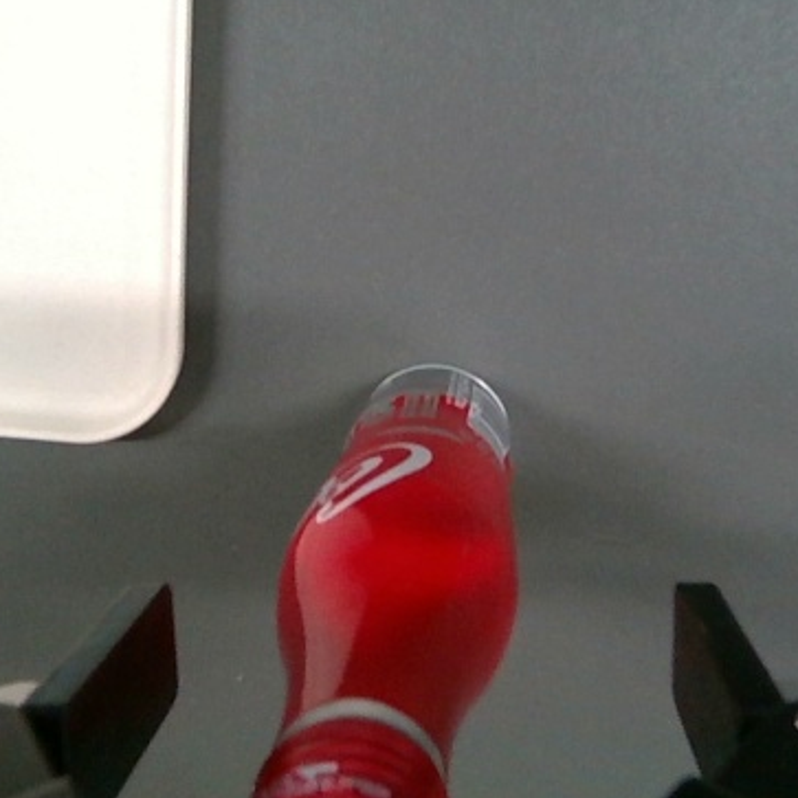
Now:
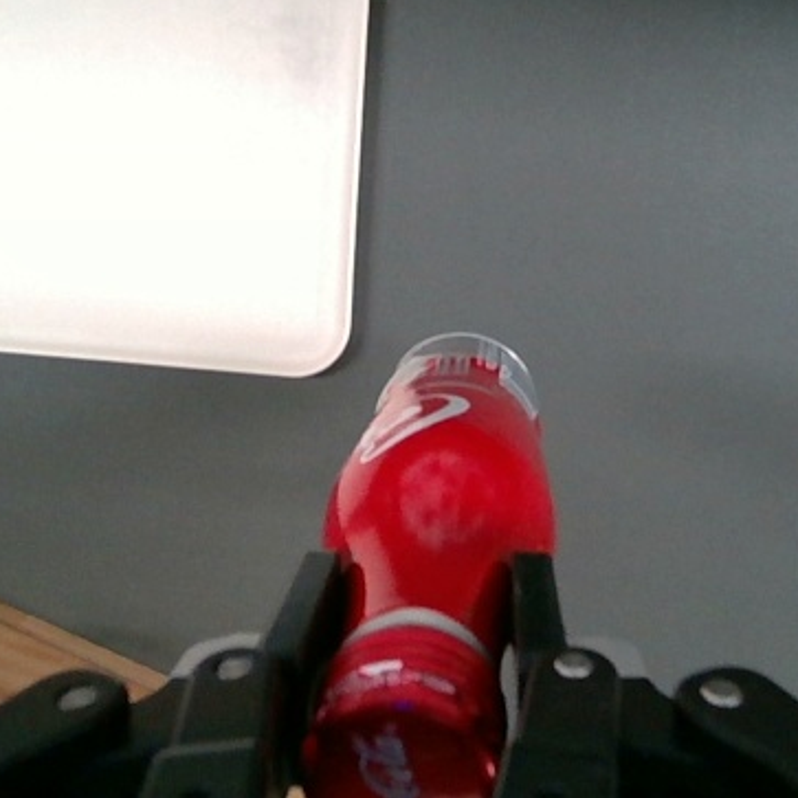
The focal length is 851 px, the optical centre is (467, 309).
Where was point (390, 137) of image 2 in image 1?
out of view
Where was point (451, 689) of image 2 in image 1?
moved
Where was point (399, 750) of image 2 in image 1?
moved
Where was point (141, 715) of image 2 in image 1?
on the gripper
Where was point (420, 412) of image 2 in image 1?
moved
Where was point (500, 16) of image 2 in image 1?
out of view
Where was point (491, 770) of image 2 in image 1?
moved
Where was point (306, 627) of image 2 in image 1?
on the gripper
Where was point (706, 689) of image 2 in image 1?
on the gripper
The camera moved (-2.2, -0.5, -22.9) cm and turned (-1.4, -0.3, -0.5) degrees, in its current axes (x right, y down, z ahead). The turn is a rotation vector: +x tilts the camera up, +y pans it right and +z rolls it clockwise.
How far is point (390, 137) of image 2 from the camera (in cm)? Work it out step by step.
Match in image 1: out of view, so can't triangulate
Depth ≈ 49.2 cm
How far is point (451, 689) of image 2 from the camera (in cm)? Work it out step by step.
Match in image 1: it moved, so can't triangulate
Depth ≈ 11.4 cm
